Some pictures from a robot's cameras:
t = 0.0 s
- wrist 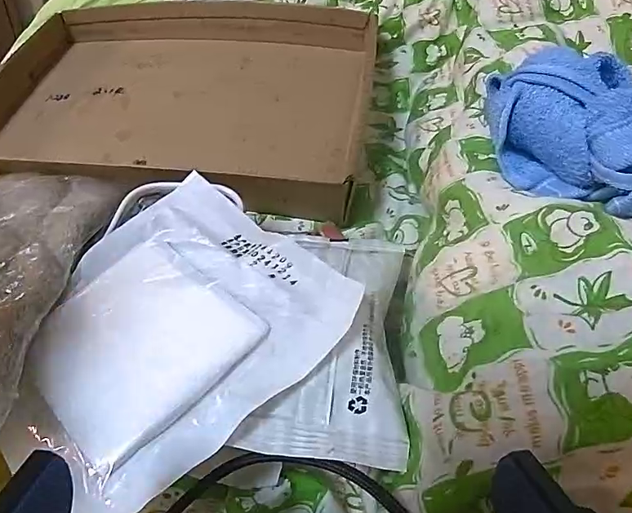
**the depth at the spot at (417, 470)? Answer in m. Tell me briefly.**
0.136 m.

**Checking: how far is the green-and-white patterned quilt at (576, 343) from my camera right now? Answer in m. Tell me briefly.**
The depth is 0.134 m.

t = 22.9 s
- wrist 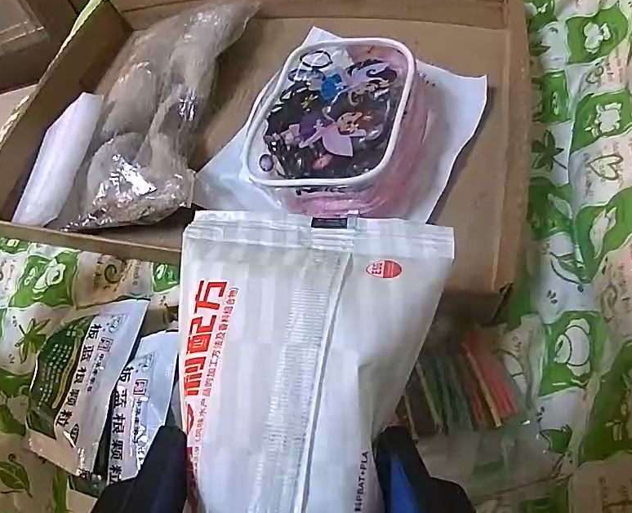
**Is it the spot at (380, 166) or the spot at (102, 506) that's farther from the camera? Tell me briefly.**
It's the spot at (380, 166).

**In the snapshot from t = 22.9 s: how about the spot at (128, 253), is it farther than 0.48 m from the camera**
no

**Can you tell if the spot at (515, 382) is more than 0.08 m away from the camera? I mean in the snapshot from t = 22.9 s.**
yes

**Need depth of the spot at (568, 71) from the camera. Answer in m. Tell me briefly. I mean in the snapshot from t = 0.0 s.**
Close to 0.193 m.

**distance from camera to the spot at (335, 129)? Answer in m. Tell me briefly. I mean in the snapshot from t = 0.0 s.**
About 0.335 m from the camera.

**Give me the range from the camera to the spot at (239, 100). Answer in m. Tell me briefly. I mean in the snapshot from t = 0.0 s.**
It's about 0.348 m away.

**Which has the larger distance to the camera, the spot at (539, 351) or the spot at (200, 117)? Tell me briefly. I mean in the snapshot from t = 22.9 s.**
The spot at (200, 117), I'd say.

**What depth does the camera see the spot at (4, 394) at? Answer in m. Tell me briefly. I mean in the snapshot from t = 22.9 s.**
It's roughly 0.215 m from the lens.

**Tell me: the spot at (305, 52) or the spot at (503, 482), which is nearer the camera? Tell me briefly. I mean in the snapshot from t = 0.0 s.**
It looks like the spot at (503, 482) is nearer.

